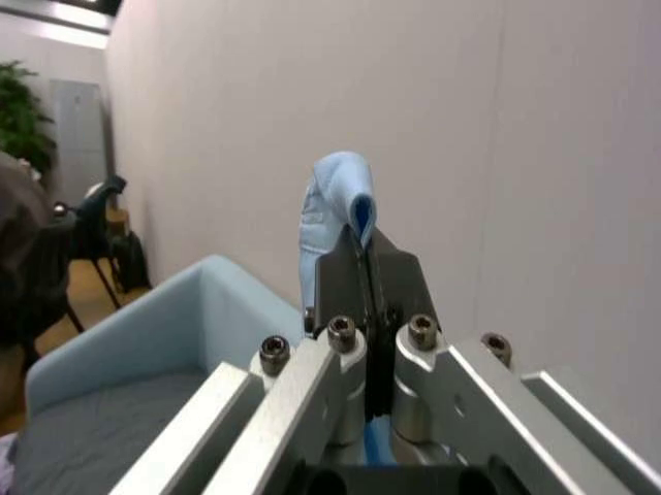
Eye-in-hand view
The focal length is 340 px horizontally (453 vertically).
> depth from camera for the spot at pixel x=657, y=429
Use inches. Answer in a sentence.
The range from the camera to the spot at pixel x=657, y=429 is 15.1 inches.
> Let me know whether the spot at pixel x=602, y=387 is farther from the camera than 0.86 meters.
No.
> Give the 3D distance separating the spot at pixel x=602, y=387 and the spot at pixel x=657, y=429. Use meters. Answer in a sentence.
The vector from the spot at pixel x=602, y=387 to the spot at pixel x=657, y=429 has a length of 0.055 meters.
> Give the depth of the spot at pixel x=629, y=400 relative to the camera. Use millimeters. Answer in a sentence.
The spot at pixel x=629, y=400 has a depth from the camera of 404 millimeters.
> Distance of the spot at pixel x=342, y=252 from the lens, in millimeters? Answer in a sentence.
The range from the camera to the spot at pixel x=342, y=252 is 134 millimeters.
